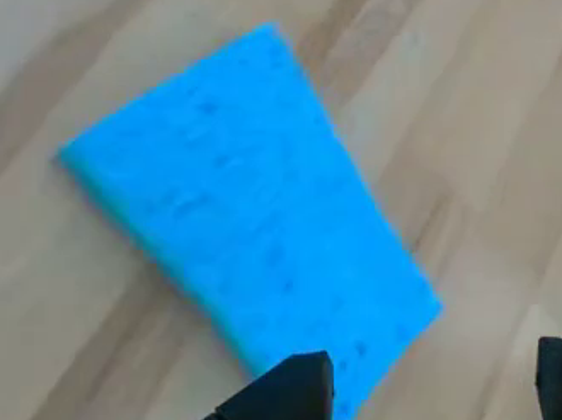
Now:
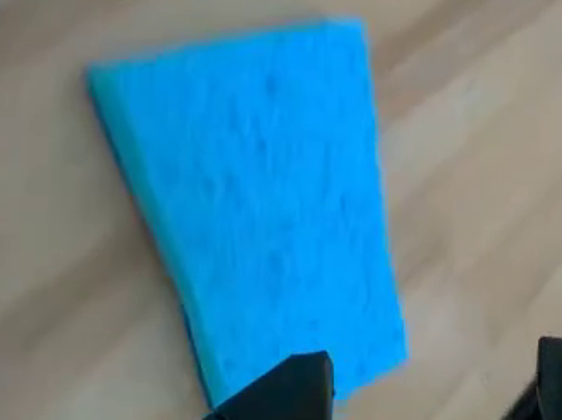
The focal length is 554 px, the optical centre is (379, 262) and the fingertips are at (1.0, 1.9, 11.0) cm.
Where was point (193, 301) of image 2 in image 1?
[215, 318]
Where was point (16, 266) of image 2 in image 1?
[60, 328]
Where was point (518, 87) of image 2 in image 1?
[465, 23]
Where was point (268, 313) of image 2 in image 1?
[286, 308]
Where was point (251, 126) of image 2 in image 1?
[208, 147]
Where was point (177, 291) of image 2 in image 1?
[202, 314]
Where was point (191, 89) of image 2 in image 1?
[144, 132]
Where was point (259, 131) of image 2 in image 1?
[216, 149]
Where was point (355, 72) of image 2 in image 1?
[284, 68]
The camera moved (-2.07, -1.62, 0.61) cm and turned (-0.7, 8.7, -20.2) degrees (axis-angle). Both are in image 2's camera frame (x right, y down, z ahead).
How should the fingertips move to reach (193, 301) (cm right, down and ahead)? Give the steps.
Same point in image 1: (215, 318)
Lens distortion: small
With the camera's turn undone = (215, 318) rotated by (0.7, -8.7, 20.2) degrees = (111, 236)
Disparity in x = 111 - 193 = -82 px
Pixels from centre = 111 - 379 = -268 px
Depth = (focal length * move right - pixels from centre * move ahead) / disparity = (554 * (-2.07) - (-268) * 0.61) / (-82) = (-1146.78 - (-163.48)) / (-82) = -983.3 / (-82) = 12.0 cm
Right of the camera = (x - centre x) * depth / focal length = (193 - 379) * 12.0 / 554 = -4.0 cm
Down from the camera = (y - centre y) * depth / focal length = (301 - 262) * 12.0 / 554 = 0.8 cm
From the fingertips = (right, down, depth) - fingertips = (-4.0, 0.8, 12.0) - (1.0, 1.9, 11.0) = (-5.0, -1.1, 1.0) cm
Between the fingers? no
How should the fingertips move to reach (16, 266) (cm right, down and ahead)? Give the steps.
Same point in image 1: (60, 328)
Lens distortion: small
With the camera's turn undone = (60, 328) rotated by (0.7, -8.7, 20.2) degrees = (-65, 186)
Disparity in x = -65 - 16 = -81 px
Pixels from centre = -65 - 379 = -444 px
Depth = (focal length * move right - pixels from centre * move ahead) / disparity = (554 * (-2.07) - (-444) * 0.61) / (-81) = (-1146.78 - (-270.84)) / (-81) = -875.94 / (-81) = 10.8 cm
Right of the camera = (x - centre x) * depth / focal length = (16 - 379) * 10.8 / 554 = -7.1 cm
Down from the camera = (y - centre y) * depth / focal length = (266 - 262) * 10.8 / 554 = 0.1 cm
From the fingertips = (right, down, depth) - fingertips = (-7.1, 0.1, 10.8) - (1.0, 1.9, 11.0) = (-8.1, -1.8, -0.2) cm
Between the fingers? no
